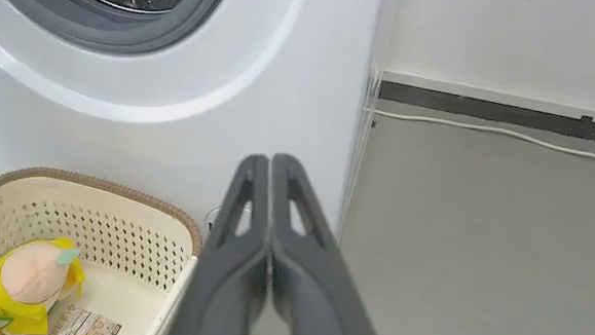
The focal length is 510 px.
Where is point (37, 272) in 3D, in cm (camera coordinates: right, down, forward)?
(-27.9, 11.3, 52.8)

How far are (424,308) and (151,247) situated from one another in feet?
1.231

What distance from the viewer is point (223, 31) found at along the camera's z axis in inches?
19.36

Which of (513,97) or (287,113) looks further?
(513,97)

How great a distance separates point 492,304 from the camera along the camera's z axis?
723 mm

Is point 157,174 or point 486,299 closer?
point 157,174

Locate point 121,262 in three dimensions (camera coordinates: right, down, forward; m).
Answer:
(-0.238, 0.128, 0.676)

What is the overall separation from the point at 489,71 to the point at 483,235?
1.139 feet

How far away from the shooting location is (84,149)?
0.632m

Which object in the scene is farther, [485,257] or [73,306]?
[485,257]

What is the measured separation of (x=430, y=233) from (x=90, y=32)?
575mm

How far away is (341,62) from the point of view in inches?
18.01

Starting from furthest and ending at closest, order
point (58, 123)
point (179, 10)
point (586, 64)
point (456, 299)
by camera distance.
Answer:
point (586, 64) → point (456, 299) → point (58, 123) → point (179, 10)

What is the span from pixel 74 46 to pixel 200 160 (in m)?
0.196

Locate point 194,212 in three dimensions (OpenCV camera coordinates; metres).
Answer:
(-0.132, 0.057, 0.645)

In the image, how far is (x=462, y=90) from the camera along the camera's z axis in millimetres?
1027

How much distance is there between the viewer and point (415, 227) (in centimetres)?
82.6

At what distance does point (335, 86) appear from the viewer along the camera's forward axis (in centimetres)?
47.5

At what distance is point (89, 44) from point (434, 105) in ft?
2.379

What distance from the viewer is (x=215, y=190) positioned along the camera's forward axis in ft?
1.996

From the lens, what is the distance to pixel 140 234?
0.640m

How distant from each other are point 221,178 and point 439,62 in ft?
1.967

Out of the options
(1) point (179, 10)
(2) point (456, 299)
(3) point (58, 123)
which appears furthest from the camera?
(2) point (456, 299)
